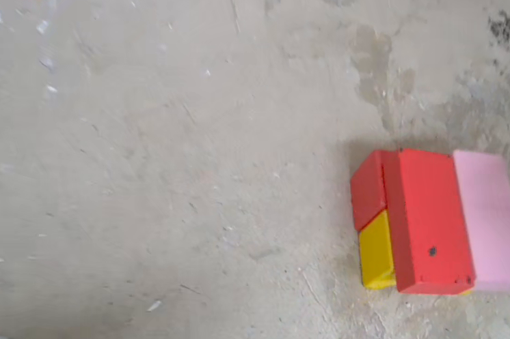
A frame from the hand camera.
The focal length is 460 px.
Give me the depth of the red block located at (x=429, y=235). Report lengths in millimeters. 197 millimeters
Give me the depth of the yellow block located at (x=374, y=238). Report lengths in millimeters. 222 millimeters
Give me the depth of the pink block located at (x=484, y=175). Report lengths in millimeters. 218 millimeters
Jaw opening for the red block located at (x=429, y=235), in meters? 0.033 meters
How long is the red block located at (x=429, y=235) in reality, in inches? 2.4 inches
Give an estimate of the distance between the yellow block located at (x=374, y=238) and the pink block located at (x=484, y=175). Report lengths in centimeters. 5.8 centimeters
